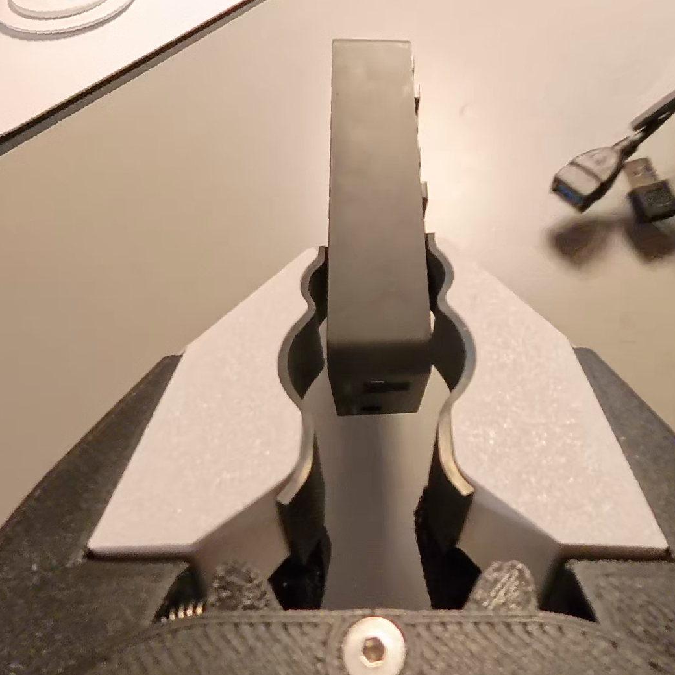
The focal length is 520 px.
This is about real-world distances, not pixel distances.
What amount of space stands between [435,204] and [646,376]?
4.34 inches

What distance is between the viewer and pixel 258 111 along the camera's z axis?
0.873 feet

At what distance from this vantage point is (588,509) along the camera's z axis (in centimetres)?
6.7

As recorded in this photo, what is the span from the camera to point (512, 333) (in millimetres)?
97

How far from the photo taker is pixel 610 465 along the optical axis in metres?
0.072

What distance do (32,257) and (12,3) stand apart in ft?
0.621

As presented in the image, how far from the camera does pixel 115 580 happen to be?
65 millimetres

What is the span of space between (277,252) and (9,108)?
171mm

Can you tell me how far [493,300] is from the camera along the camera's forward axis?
105 millimetres

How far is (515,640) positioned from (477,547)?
0.81 inches

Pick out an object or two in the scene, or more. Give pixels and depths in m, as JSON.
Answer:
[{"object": "pale table", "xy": [87, 317], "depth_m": 0.214}, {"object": "long black USB hub", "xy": [373, 176], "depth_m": 0.131}]

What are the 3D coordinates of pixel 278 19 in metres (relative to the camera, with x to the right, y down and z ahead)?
(-0.034, -0.192, 0.304)

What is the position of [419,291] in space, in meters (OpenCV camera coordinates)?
(0.019, -0.011, 0.118)

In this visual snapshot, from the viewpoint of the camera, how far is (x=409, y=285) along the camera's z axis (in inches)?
4.69

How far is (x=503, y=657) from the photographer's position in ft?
0.169
